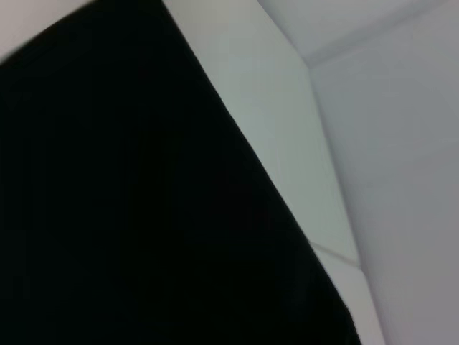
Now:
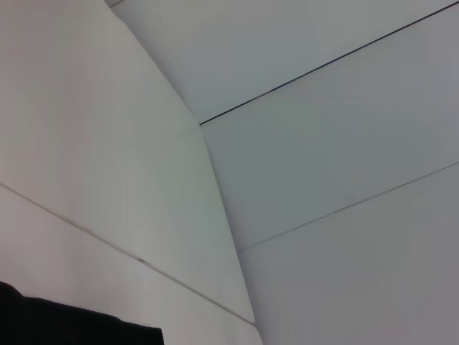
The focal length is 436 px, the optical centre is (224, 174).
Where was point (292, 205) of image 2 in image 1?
[408, 149]
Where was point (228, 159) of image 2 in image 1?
[336, 100]
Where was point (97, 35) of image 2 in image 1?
out of view
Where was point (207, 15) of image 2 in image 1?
out of view
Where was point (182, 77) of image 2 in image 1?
[286, 14]
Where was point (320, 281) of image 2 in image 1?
[438, 231]
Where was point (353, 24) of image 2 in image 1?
out of view
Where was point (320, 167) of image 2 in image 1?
[443, 106]
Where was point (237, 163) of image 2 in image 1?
[346, 104]
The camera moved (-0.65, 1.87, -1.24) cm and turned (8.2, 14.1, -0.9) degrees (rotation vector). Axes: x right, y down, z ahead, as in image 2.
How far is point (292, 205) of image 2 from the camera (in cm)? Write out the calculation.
In image 1: (408, 149)
Lens distortion: small
With the camera's turn undone = (408, 149) rotated by (-8.2, -14.1, 0.9) degrees = (291, 213)
Disparity in y = 213 - 205 = 8 px, too small to triangulate
Depth ≈ 100.7 cm
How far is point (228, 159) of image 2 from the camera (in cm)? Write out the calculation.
In image 1: (336, 100)
Lens distortion: small
With the camera's turn undone = (336, 100) rotated by (-8.2, -14.1, 0.9) degrees = (226, 166)
Disparity in y = 166 - 159 = 7 px, too small to triangulate
Depth ≈ 112.3 cm
